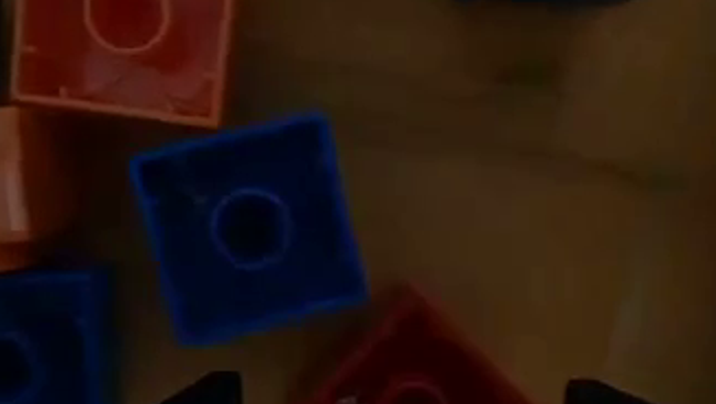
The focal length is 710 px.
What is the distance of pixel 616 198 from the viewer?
0.144 metres

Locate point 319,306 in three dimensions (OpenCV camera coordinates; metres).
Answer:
(-0.006, 0.017, 0.113)

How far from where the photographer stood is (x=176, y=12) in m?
0.111

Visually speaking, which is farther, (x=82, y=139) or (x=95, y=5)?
(x=82, y=139)

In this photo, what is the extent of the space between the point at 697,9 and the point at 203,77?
98 mm

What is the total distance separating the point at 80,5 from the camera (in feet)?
0.361

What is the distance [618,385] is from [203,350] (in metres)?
0.085

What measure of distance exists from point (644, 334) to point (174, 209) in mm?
97

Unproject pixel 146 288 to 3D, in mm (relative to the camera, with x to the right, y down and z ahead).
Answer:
(-41, 17, 135)

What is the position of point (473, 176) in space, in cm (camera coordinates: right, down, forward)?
(2.2, -0.5, 14.1)

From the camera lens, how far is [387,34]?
138mm

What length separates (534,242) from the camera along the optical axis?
0.466ft

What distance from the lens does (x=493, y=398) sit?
0.120 m

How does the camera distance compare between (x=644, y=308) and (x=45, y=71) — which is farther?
(x=644, y=308)

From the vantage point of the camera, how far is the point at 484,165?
0.141 metres

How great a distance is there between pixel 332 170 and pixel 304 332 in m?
0.041

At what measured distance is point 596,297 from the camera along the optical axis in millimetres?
143

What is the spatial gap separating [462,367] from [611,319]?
1.65 inches

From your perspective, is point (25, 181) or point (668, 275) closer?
point (25, 181)

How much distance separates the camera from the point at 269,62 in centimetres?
13.6

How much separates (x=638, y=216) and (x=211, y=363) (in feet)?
0.294
